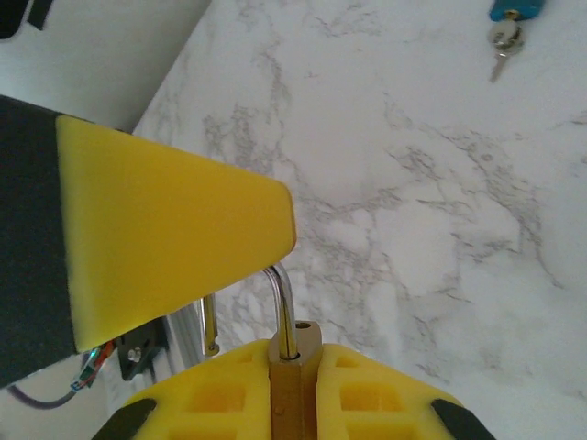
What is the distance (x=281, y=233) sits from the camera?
0.222 feet

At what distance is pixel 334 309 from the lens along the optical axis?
0.226 m

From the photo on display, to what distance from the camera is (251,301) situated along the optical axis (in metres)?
0.276

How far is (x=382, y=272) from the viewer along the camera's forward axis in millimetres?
211

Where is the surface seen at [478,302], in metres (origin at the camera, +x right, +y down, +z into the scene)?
(0.089, 0.039, 0.173)

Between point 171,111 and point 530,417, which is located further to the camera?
point 171,111

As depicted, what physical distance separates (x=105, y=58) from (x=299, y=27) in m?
0.341

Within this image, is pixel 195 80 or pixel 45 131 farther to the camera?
pixel 195 80

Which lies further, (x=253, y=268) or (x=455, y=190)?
(x=455, y=190)

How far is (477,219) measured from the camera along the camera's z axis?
18.3cm

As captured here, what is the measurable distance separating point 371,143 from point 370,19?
0.346 feet

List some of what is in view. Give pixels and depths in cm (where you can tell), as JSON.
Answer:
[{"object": "blue padlock", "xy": [518, 10]}, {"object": "brass padlock", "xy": [293, 376], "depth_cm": 7.8}]

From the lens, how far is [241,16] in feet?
1.337

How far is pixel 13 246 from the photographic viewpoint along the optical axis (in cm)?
5.0

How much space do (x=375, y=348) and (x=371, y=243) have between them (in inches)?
2.41

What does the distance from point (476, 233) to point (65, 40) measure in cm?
56.1

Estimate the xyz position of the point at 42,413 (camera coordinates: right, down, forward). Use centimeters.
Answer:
(-31.7, 24.2, 45.3)

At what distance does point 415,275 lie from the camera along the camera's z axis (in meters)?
0.197
